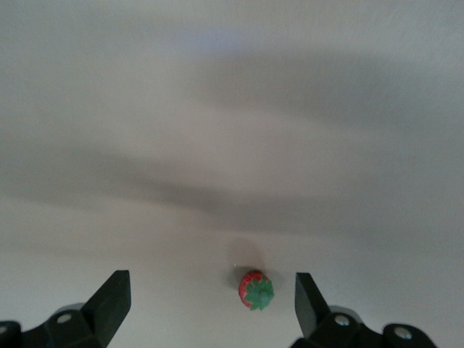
the strawberry target offset from fingertips - 3 centimetres right / 5 centimetres down / 8 centimetres forward
